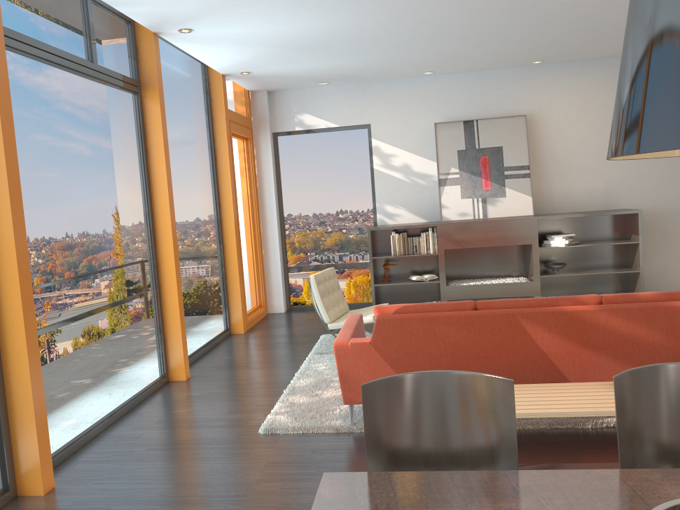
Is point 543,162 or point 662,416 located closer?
point 662,416

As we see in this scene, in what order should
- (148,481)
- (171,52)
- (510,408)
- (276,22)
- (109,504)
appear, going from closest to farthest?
(510,408) → (109,504) → (148,481) → (276,22) → (171,52)

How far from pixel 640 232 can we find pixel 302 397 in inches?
201

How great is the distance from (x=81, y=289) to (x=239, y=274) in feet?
10.7

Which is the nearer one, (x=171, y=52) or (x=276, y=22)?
(x=276, y=22)

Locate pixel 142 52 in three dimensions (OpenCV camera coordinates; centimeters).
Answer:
(-175, -179, 547)

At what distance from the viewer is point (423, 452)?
81.1 inches

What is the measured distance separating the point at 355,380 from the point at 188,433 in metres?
1.27

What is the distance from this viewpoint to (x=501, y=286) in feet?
26.2

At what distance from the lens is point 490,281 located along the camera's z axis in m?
8.00

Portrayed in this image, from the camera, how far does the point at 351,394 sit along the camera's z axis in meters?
4.15

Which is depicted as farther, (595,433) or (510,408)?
(595,433)

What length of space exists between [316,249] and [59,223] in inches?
199

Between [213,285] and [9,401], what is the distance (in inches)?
149

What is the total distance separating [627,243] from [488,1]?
3.90 m

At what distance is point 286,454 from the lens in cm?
389

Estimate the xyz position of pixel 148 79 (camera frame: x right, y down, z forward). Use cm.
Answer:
(-171, -156, 549)

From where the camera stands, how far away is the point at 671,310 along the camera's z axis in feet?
12.3

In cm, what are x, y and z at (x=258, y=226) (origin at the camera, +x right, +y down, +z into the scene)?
(-114, -40, 869)

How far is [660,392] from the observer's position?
77.7 inches

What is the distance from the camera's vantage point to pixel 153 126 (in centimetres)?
553

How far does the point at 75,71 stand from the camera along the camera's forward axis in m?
4.46

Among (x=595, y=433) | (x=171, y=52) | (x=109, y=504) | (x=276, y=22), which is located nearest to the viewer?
(x=109, y=504)
